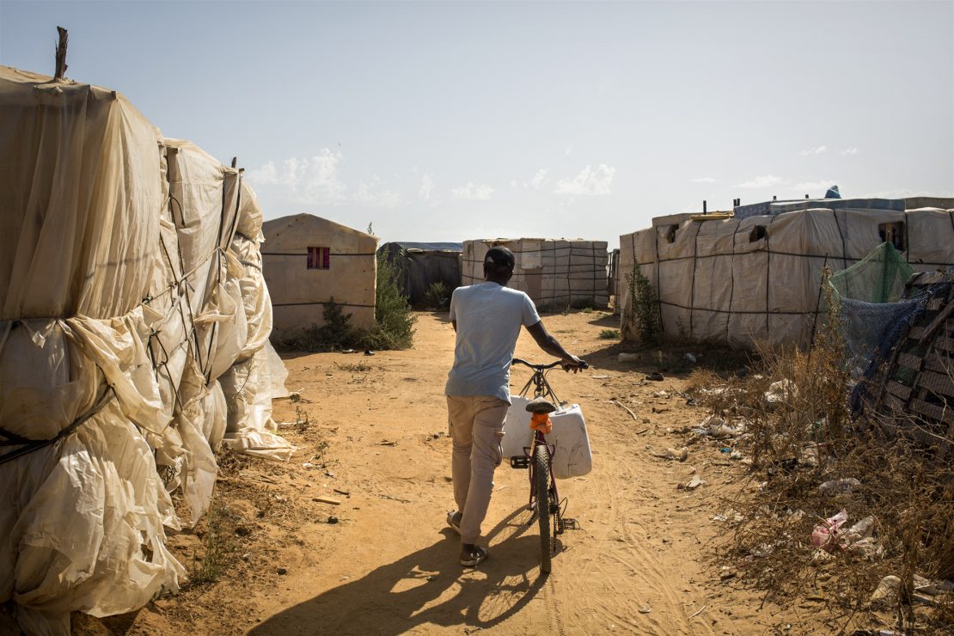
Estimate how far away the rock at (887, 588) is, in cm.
296.9
